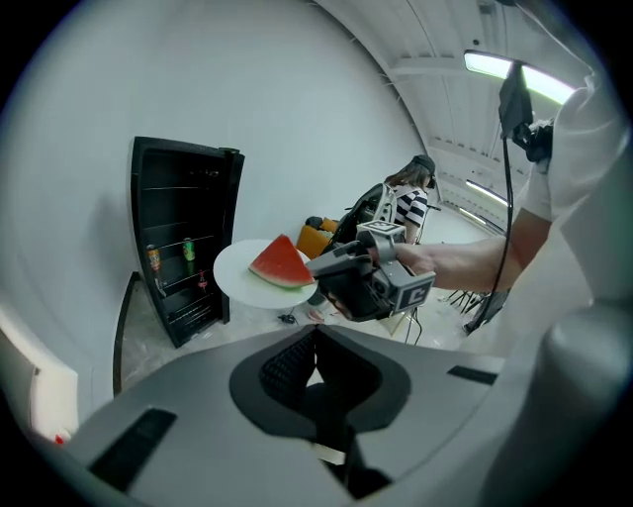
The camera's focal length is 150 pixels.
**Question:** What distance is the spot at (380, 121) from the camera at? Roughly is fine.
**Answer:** Looks like 1.6 metres.

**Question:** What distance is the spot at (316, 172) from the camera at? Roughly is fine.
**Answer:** Looks like 1.5 metres.

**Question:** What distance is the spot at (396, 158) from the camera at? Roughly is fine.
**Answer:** Looks like 2.3 metres.

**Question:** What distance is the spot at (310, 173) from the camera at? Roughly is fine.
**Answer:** Looks like 1.5 metres.

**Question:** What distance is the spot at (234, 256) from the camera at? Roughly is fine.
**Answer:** Looks like 0.2 metres.

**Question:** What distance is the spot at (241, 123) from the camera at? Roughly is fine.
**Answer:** Looks like 0.9 metres.

